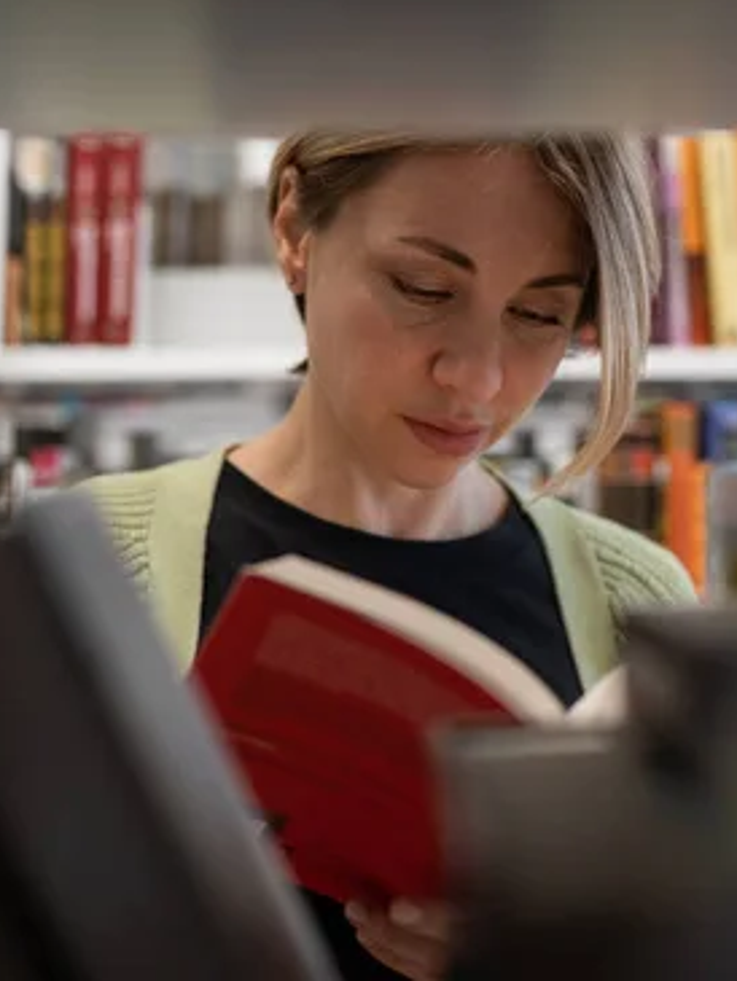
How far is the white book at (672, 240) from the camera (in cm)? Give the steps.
Edge pixels: (671, 136), (674, 345)
Physical span ≈ 31.9 cm
Span in pixels = √((674 − 671)² + (345 − 136)²) = 209 px
Focal length ≈ 1400 px
Depth = focal length × physical span ÷ span in pixels = 1400 × 31.9 ÷ 209 = 213.7 cm
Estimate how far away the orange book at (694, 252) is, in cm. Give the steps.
Edge pixels: (686, 136), (702, 345)
Physical span ≈ 31.9 cm
Span in pixels = √((702 − 686)² + (345 − 136)²) = 210 px
Depth = focal length × physical span ÷ span in pixels = 1400 × 31.9 ÷ 210 = 212.7 cm
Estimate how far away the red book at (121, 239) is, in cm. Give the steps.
Edge pixels: (123, 134), (117, 345)
Physical span ≈ 32.0 cm
Span in pixels = √((123 − 117)² + (345 − 134)²) = 211 px
Depth = focal length × physical span ÷ span in pixels = 1400 × 32.0 ÷ 211 = 212.3 cm
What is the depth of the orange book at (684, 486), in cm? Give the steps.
Edge pixels: (694, 403), (697, 591)
Physical span ≈ 28.5 cm
Span in pixels = √((697 − 694)² + (591 − 403)²) = 188 px
Depth = focal length × physical span ÷ span in pixels = 1400 × 28.5 ÷ 188 = 212.2 cm
